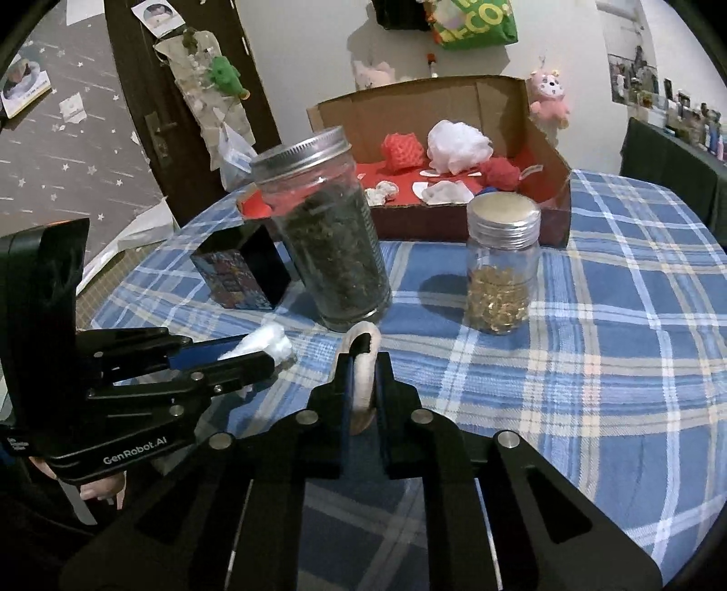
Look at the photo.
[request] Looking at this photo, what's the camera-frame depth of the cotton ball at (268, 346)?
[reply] ~15.8 cm
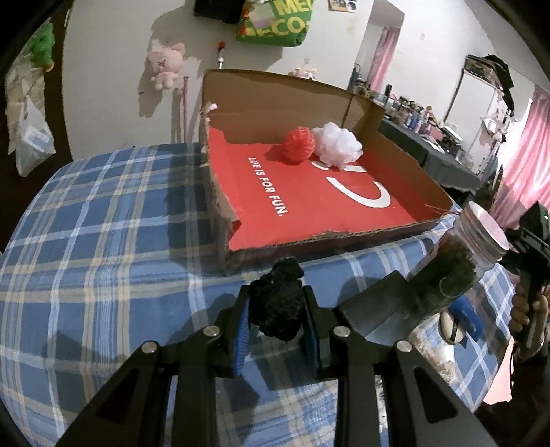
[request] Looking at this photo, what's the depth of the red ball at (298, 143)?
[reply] ~29.9 cm
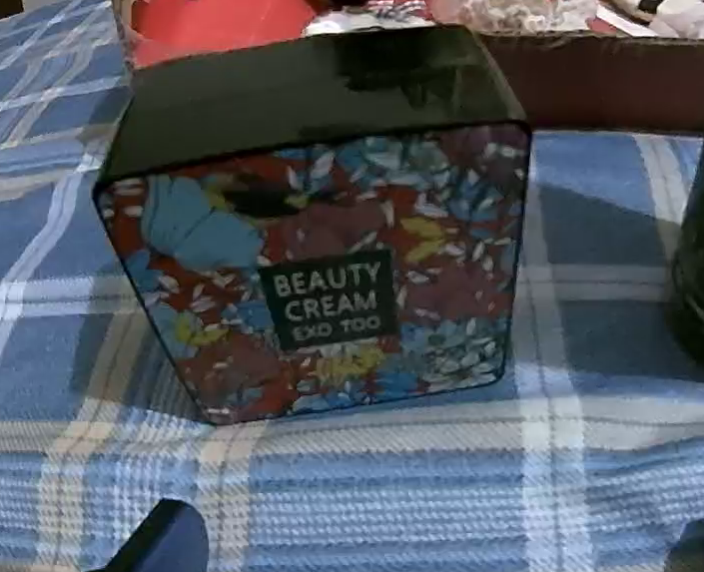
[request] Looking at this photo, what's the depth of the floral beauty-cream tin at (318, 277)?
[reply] ~10.4 cm
